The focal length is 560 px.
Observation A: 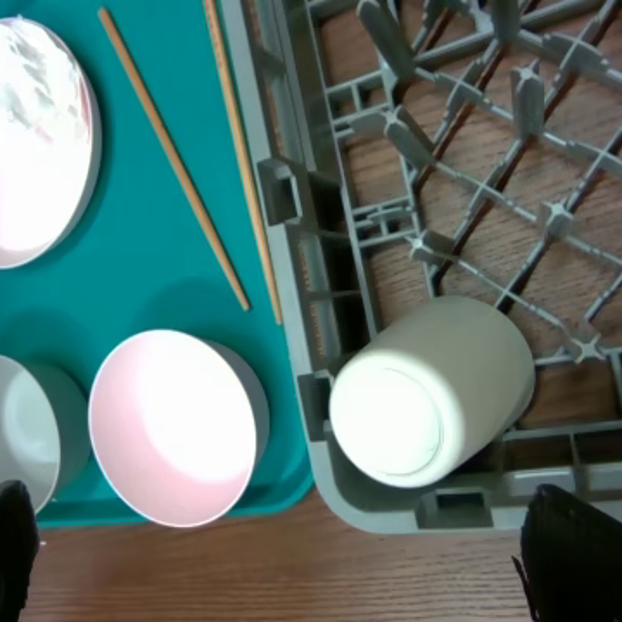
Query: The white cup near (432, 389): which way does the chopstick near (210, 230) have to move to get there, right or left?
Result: Right.
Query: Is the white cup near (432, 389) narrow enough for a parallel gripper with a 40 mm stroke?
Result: Nope.
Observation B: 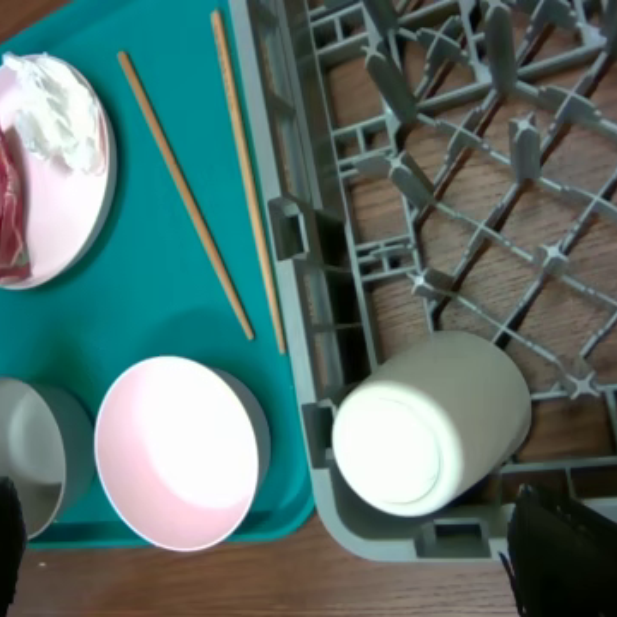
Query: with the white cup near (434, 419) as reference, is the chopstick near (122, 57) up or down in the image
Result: Up.
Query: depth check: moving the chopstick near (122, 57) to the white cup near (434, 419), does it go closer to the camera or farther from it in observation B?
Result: Closer.
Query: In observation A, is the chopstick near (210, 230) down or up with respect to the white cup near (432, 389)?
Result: Up.
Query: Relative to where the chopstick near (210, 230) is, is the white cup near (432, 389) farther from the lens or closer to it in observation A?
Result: Closer.
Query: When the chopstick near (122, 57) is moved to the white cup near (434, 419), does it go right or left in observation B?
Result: Right.
